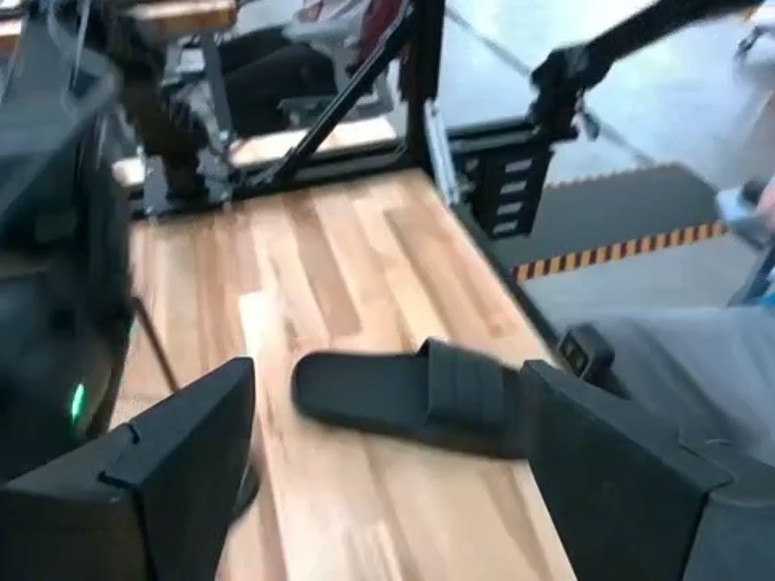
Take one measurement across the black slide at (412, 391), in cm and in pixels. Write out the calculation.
Real size: about 9.7 cm
Opposite edges: (403, 438), (422, 346)
Size in the image = sqrt((422 - 403)^2 + (438 - 346)^2) = 94 px
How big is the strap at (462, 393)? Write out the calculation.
Real size: about 7.1 cm
Opposite edges: (462, 349), (462, 423)
Size in the image = 423 - 349 = 74 px
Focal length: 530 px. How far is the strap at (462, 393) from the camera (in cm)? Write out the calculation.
Distance = focal length * real size / size in the image = 530 * 7.1 / 74 = 50.9 cm
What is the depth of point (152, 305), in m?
0.653
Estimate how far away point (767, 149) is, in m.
2.657
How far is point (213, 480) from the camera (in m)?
0.082
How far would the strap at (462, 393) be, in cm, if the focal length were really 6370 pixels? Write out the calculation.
Distance = focal length * real size / size in the image = 6370 * 7.1 / 74 = 611.2 cm
